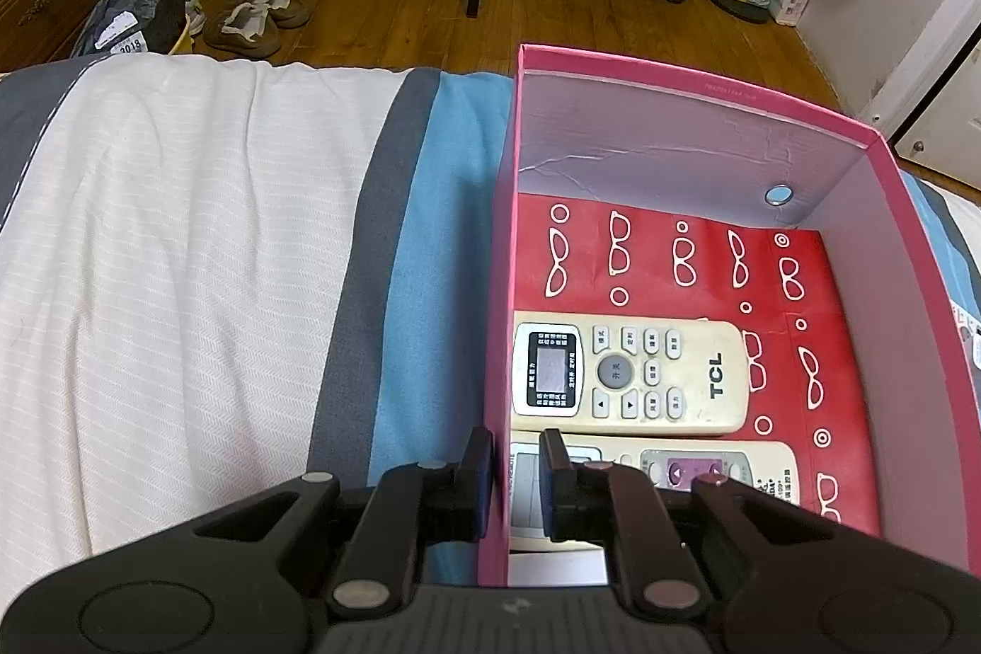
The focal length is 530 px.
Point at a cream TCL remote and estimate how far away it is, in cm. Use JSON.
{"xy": [583, 374], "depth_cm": 23.0}
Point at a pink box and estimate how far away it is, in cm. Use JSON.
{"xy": [606, 128], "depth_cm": 24.4}
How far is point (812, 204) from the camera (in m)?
0.28
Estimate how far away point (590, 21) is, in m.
1.14
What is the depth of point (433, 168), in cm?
30.8
